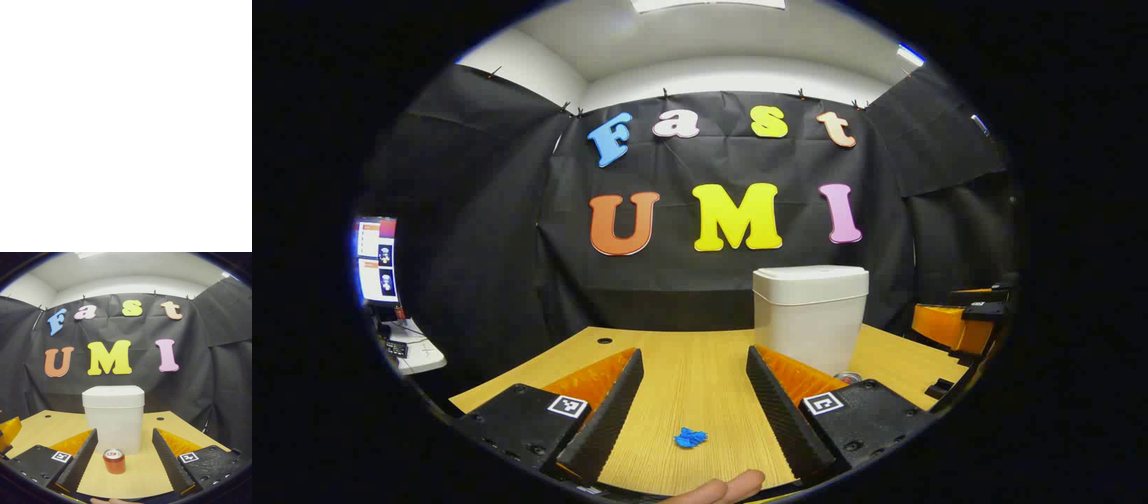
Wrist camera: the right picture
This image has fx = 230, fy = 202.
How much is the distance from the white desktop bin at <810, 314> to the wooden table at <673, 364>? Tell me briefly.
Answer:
Looks like 0.359 metres.
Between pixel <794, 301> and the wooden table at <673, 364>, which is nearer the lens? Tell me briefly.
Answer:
Pixel <794, 301>, by the look of it.
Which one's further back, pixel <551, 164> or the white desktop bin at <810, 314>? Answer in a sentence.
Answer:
Pixel <551, 164> is the farther one.
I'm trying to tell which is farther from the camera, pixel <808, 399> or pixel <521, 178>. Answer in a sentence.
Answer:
Pixel <521, 178> is the farther one.
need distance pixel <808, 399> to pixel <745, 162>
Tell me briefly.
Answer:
Looks like 0.934 metres.
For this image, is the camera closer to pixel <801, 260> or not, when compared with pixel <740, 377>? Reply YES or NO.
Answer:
NO
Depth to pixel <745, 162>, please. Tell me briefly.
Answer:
0.833 metres, roughly.
